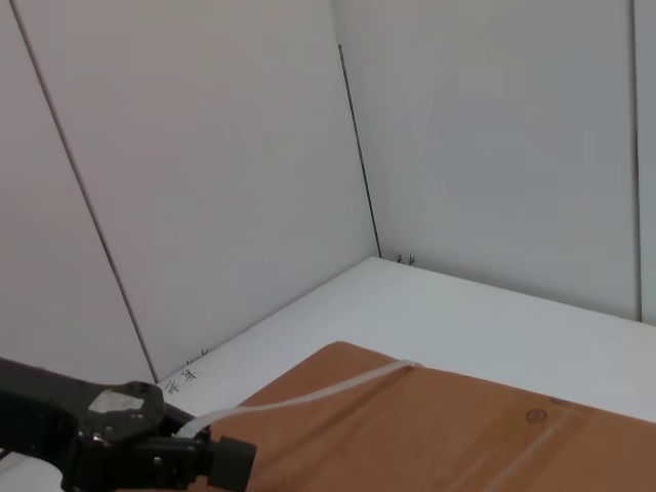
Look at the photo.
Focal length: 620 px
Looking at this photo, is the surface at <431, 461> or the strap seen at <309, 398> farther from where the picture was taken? The strap seen at <309, 398>, I'd say.
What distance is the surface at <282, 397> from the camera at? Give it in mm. Estimated at 696mm.
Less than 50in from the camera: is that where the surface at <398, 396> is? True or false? true
